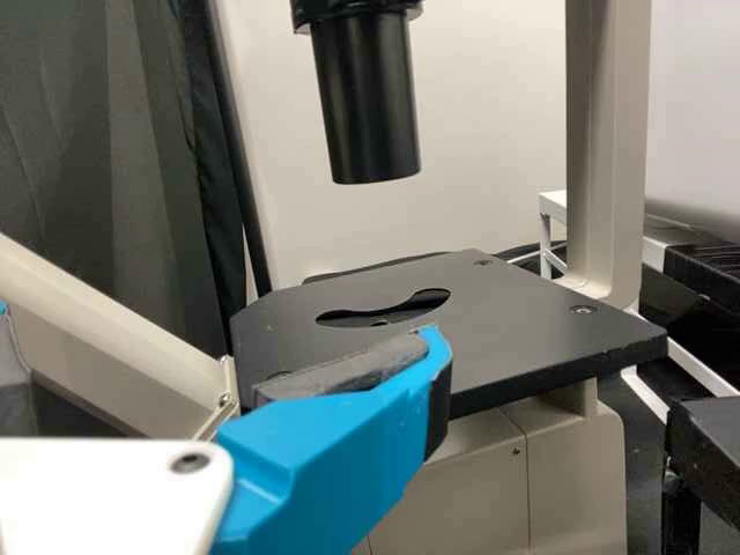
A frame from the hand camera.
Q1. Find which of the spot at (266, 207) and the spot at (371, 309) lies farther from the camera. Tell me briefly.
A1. the spot at (266, 207)

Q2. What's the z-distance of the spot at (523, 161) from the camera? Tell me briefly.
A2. Its depth is about 827 mm.

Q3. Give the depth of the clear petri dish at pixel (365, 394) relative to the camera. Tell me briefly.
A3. I can't find the clear petri dish in this picture.

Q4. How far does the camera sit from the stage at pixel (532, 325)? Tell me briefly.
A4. 246 mm from the camera.

